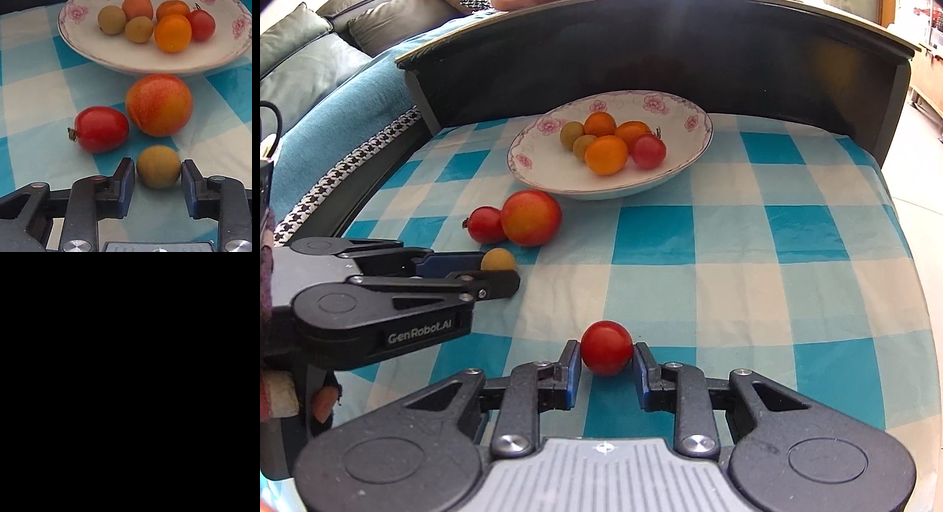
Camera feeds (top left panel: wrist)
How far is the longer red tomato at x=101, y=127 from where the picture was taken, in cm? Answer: The depth is 17 centimeters.
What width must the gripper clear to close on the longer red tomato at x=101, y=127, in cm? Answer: roughly 3 centimeters
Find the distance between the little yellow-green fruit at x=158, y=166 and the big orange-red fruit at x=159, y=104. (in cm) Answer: They're about 4 centimeters apart.
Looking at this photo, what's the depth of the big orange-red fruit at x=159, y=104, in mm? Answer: Its depth is about 167 millimeters.
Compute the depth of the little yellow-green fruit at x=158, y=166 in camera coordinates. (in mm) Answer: 151 millimeters, roughly.
